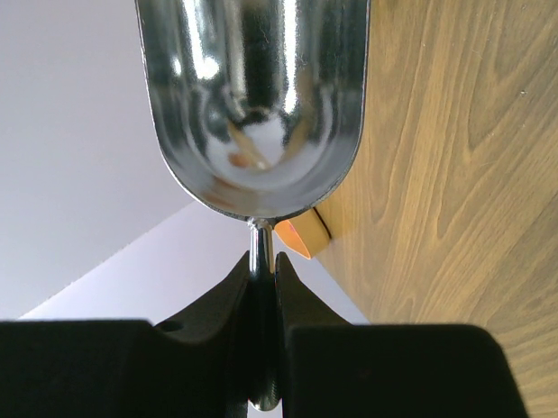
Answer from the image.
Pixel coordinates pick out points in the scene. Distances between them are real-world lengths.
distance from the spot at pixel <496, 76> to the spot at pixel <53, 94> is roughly 627mm
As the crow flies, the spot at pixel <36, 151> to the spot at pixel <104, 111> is 132mm.
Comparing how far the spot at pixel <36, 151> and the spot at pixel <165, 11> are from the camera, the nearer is the spot at pixel <165, 11>.
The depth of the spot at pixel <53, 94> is 564mm.
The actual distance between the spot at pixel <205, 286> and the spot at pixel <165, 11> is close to 758mm.
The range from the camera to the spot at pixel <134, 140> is 707mm.
